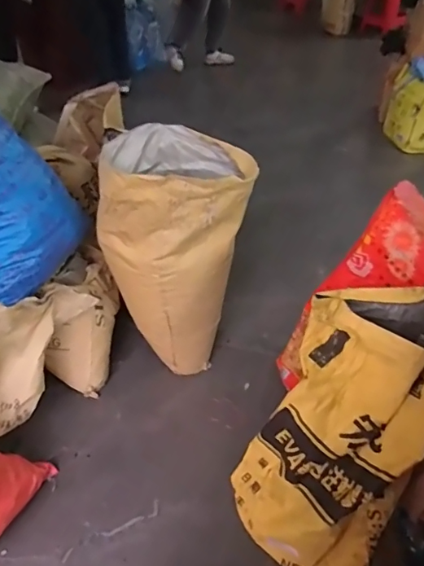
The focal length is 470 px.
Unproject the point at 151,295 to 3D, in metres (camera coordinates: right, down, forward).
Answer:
(-0.167, 0.035, 1.285)

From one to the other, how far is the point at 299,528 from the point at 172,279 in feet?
2.13

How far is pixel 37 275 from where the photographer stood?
114.0cm

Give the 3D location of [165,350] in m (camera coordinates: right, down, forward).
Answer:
(-0.139, 0.202, 1.381)

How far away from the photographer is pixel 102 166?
3.639 ft

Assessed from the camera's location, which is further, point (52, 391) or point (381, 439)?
point (52, 391)

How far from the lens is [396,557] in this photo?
965 millimetres

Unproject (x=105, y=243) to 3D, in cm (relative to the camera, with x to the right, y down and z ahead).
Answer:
(-28.2, -10.4, 122.9)

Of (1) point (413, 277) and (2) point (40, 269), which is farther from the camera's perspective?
(2) point (40, 269)

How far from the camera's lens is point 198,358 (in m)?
1.43

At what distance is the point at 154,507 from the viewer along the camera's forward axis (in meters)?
1.12

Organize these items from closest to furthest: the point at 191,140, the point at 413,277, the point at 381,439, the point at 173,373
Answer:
1. the point at 381,439
2. the point at 413,277
3. the point at 191,140
4. the point at 173,373

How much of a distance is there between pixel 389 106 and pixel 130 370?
2.11 meters

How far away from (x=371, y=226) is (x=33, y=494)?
1031 millimetres

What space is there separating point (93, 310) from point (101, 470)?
0.44 meters

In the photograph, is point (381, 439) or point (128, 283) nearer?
point (381, 439)

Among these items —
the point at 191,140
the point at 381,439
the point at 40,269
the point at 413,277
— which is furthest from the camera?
the point at 191,140

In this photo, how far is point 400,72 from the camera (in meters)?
2.56

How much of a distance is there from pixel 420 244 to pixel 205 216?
478 millimetres

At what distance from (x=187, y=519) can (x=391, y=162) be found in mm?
2202

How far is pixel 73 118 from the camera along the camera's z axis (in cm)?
169.2

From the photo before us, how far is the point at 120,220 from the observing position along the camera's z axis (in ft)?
3.81

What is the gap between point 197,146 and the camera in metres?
1.27
